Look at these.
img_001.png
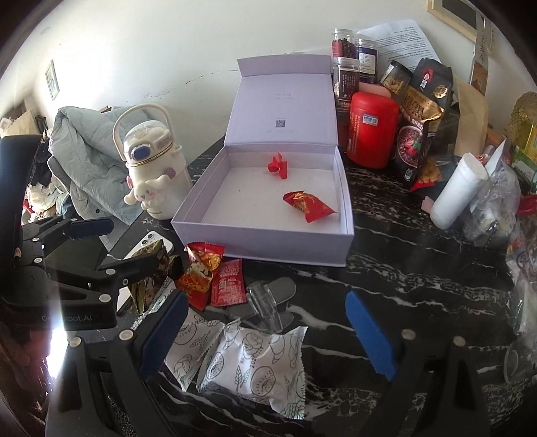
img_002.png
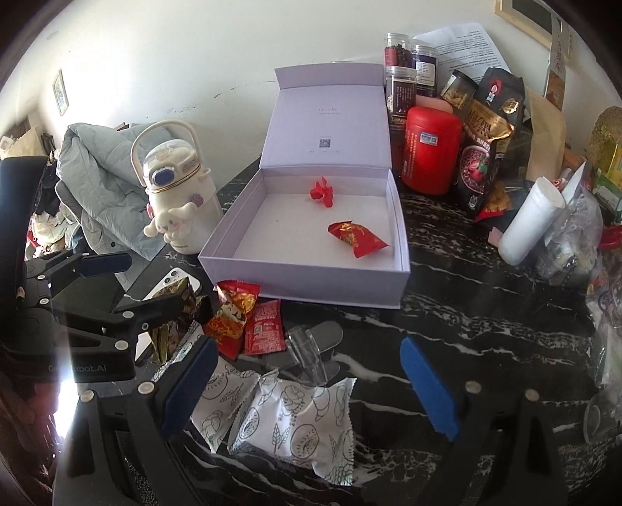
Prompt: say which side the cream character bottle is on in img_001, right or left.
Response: Left

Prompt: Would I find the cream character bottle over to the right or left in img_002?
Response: Left

